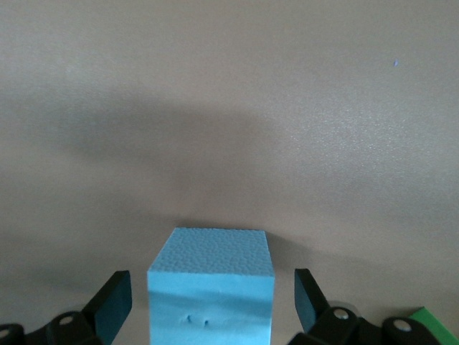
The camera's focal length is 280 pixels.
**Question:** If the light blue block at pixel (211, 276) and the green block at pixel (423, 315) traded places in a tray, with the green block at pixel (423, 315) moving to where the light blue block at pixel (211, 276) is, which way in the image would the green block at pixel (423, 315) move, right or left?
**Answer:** Left

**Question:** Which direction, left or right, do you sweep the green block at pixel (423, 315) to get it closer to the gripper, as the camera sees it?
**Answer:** Left

